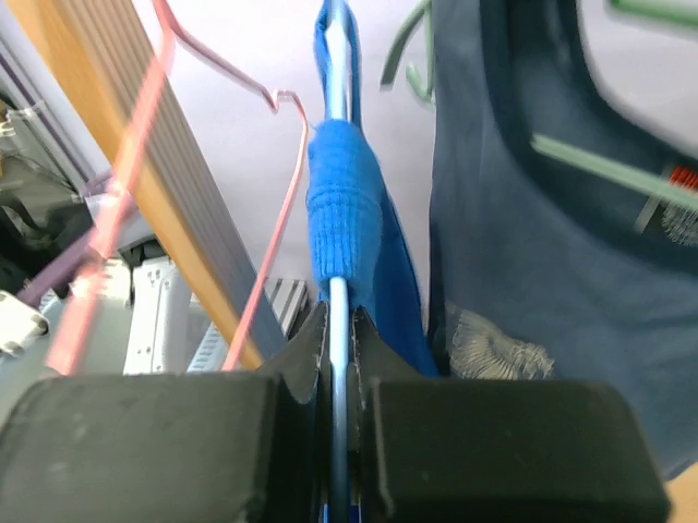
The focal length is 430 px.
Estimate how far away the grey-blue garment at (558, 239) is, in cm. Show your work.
Actual size ≈ 14.3 cm
Opposite edges: (431, 239), (675, 239)
Size in the image = 675 - 431 = 244 px
Distance = focal length · actual size / size in the image = 430 · 14.3 / 244 = 25.2 cm
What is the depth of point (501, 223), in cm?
25.3
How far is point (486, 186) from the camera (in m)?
0.25
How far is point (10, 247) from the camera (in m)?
0.27
